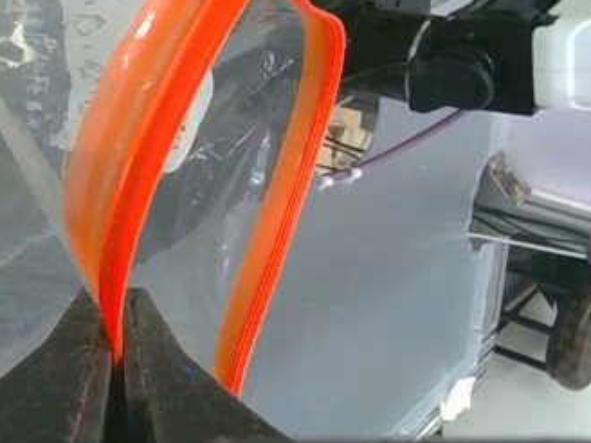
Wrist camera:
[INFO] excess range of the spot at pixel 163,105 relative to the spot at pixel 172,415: 3 centimetres
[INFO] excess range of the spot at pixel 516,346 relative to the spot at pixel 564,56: 181 centimetres
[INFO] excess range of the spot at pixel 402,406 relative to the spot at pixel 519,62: 41 centimetres
